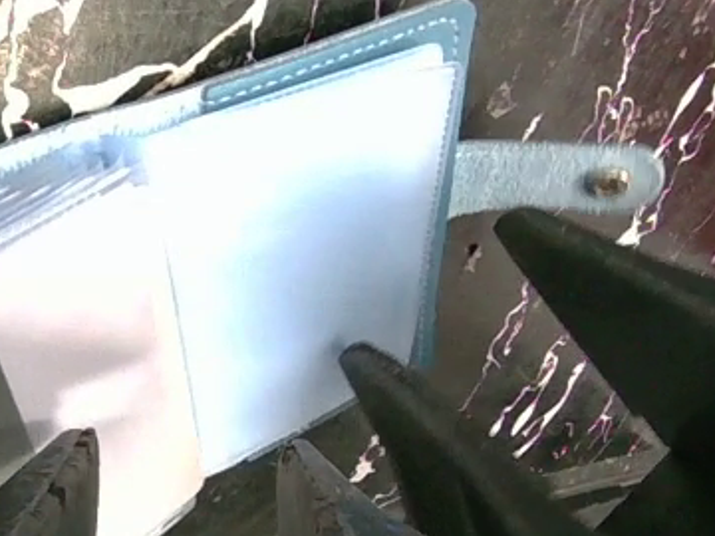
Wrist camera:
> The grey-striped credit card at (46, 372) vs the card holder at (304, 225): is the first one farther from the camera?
no
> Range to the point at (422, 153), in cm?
roughly 17.3 cm
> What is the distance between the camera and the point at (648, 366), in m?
roughly 0.226 m
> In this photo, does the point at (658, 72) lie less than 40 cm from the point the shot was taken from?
yes
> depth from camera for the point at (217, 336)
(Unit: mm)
roughly 174 mm
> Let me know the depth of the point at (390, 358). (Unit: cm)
roughly 20.0 cm
